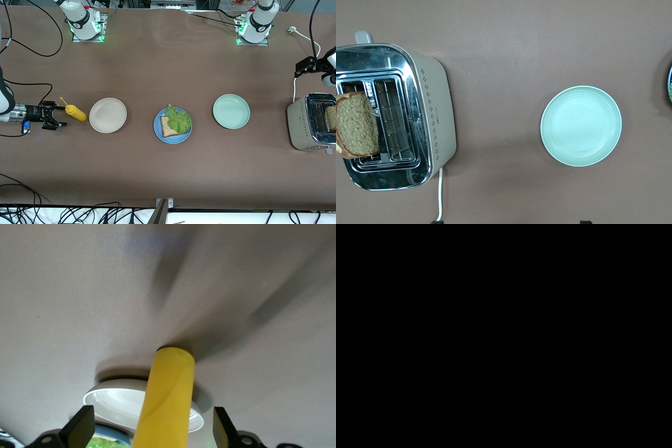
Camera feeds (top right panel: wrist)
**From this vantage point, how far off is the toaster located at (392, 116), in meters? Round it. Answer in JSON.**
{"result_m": 0.40}

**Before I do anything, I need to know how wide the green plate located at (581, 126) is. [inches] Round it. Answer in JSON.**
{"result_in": 8}

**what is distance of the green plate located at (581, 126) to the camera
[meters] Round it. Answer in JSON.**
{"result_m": 0.57}

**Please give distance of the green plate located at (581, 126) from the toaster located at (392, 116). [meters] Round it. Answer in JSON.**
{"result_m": 0.41}

